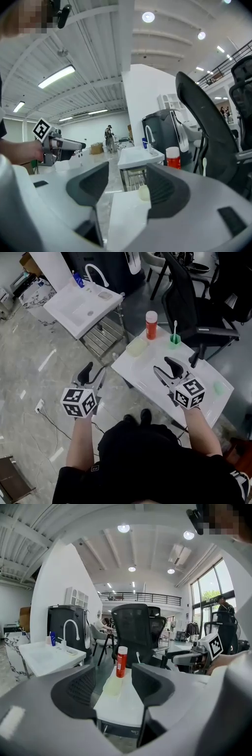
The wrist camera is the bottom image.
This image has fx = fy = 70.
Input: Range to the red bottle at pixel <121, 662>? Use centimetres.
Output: It's about 44.5 centimetres away.
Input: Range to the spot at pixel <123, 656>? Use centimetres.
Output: It's about 44.5 centimetres away.
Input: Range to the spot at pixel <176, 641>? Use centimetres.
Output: It's about 551.7 centimetres away.
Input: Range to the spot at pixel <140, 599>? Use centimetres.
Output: It's about 637.7 centimetres away.
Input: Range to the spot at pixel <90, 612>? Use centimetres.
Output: It's about 334.0 centimetres away.
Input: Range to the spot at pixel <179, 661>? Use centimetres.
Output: It's about 19.6 centimetres away.
